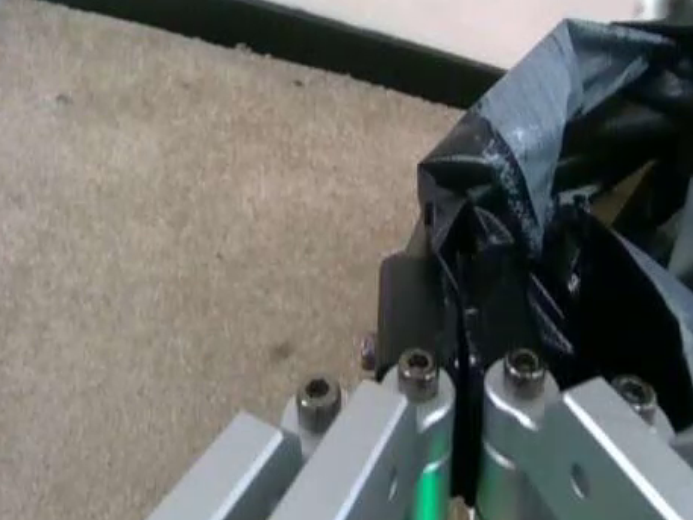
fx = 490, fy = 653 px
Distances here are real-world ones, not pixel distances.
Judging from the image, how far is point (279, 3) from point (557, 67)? 50.0 centimetres
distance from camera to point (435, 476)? 9.3 centimetres
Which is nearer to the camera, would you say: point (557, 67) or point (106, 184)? point (557, 67)
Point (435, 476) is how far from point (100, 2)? 62.6 centimetres
